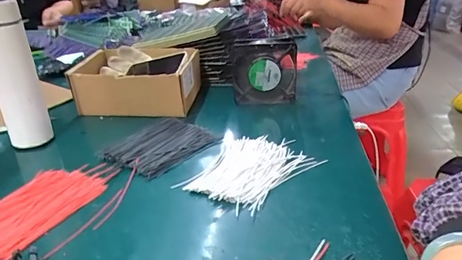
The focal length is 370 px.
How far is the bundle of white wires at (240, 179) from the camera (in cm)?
50.6
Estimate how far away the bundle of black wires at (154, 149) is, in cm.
58.0
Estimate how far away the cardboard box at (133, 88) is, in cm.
74.0
